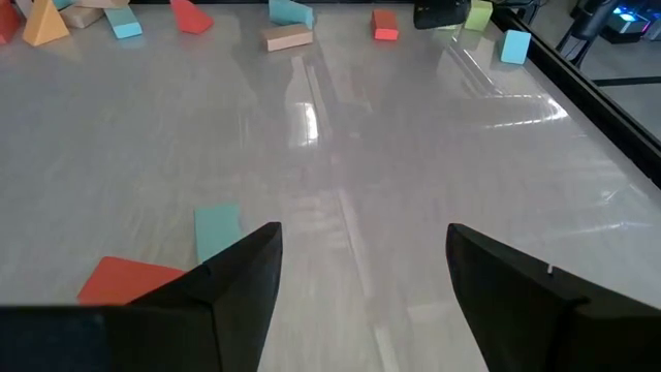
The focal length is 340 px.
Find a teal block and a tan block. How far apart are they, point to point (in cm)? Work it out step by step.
Teal block: pixel (219, 233), depth ≈ 23.5 cm
Tan block: pixel (285, 36), depth ≈ 41.5 cm
Offset across the image ≈ 21.8 cm
Depth offset = 41.5 - 23.5 = 18.0 cm
Distance = sqrt(offset across the image^2 + depth offset^2) = sqrt(21.8^2 + 18.0^2) = 28.3 cm
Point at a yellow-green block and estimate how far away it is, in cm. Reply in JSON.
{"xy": [476, 24], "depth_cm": 48.5}
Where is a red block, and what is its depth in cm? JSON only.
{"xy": [122, 279], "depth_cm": 20.8}
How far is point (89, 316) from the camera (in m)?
0.03
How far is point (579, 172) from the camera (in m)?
0.32
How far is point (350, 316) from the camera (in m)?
0.22
